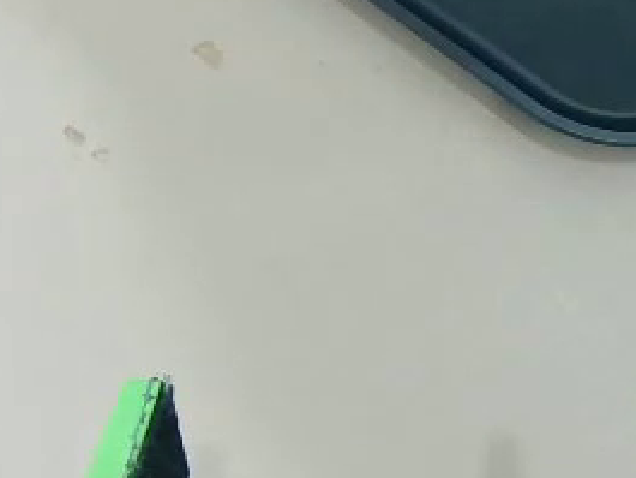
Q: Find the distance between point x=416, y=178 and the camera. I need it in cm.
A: about 29.4 cm
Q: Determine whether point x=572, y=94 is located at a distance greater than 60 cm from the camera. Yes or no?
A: no
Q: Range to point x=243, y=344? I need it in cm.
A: about 29.3 cm
